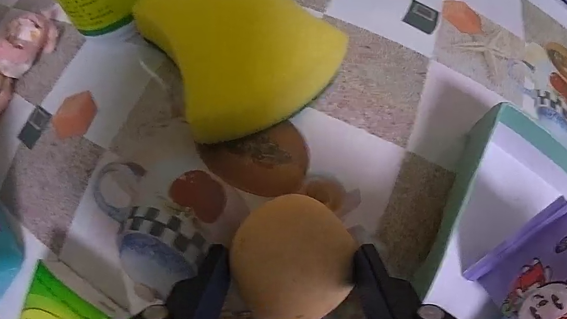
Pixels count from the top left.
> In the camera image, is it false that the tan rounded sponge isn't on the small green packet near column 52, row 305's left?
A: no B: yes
A
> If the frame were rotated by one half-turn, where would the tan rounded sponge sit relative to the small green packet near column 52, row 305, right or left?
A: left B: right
A
